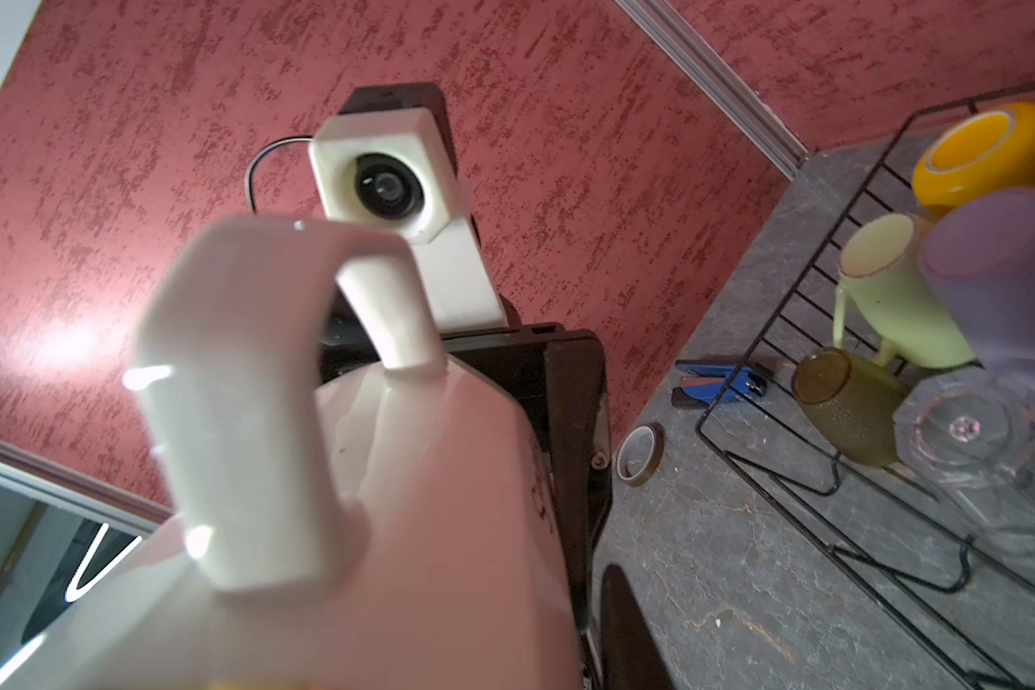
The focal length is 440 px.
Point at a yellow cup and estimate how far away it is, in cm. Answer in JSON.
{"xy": [883, 282], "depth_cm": 31.5}
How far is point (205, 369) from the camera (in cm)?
4.2
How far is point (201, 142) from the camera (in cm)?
58.5
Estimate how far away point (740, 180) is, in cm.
75.3
